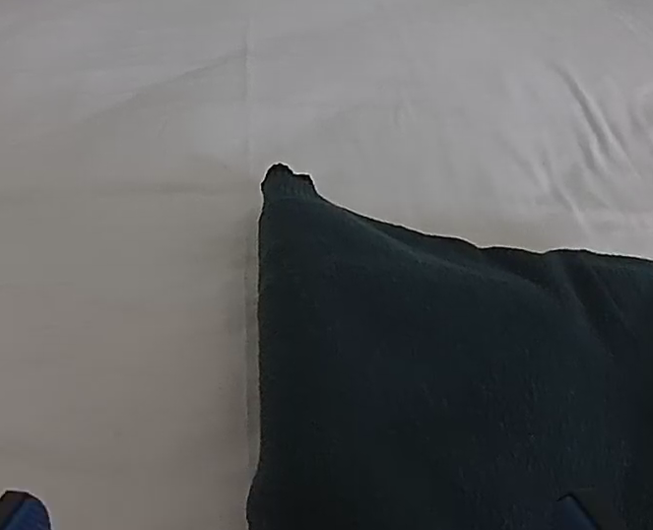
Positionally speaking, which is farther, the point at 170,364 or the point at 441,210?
the point at 441,210

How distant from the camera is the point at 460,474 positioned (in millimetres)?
225

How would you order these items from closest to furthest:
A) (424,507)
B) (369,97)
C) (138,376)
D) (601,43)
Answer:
1. (424,507)
2. (138,376)
3. (369,97)
4. (601,43)

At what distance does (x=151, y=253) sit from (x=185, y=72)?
10.81 inches

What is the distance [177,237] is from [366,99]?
23.5cm

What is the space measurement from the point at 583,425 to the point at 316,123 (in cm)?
31.9

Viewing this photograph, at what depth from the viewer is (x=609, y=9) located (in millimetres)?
822

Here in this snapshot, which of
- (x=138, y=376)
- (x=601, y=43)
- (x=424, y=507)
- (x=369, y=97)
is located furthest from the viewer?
(x=601, y=43)

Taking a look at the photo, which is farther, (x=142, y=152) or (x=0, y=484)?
(x=142, y=152)

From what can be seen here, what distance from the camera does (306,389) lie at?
0.251 metres

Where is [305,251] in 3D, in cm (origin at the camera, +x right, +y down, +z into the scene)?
(-1.1, -0.7, 31.3)

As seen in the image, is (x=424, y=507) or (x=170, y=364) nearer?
(x=424, y=507)

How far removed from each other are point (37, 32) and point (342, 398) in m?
0.665

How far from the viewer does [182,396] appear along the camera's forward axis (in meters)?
0.268

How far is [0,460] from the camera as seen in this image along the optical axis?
232 millimetres

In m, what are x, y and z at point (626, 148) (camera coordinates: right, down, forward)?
(0.264, -0.107, 0.482)

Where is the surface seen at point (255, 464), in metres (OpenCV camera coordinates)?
(-0.029, 0.083, 0.243)

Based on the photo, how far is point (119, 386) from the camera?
0.887 feet

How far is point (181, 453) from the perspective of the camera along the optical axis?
245 millimetres

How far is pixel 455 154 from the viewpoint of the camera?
45.2 centimetres

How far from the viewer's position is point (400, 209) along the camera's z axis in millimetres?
394

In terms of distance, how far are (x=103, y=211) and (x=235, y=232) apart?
0.307 feet

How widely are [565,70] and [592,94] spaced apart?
55 mm
